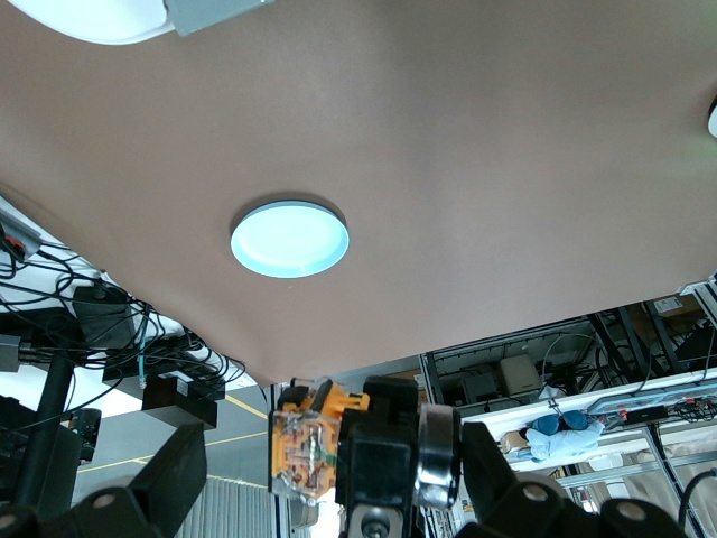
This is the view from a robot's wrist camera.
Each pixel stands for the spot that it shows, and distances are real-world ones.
1. how far away is the point at (233, 176) from the point at (570, 313)
36in.
2. depth of the point at (570, 313)
44in.
3. What's the camera's distance to the point at (493, 140)?
23in.
4. is the camera less than 50in away from the point at (233, 176)
Yep.
5. Would the point at (659, 269) be more than 50in from the camera in this shot?
Nope.
6. Based on this photo, what's the distance between the point at (659, 269) and the point at (493, 140)?
26in.
7. What's the depth of the point at (26, 244) in this frame?
24in.
8. How far does the camera sit from the point at (255, 214)?
25in.
